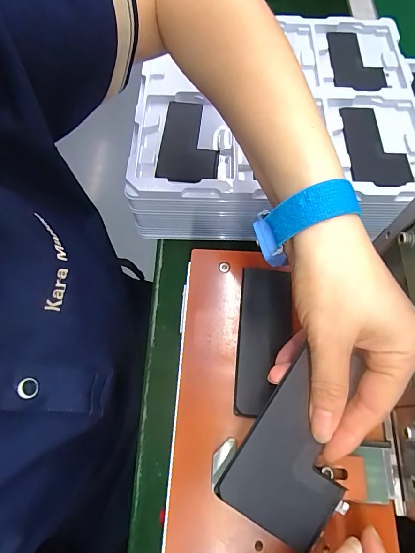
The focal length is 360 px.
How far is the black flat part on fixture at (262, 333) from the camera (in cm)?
26.7
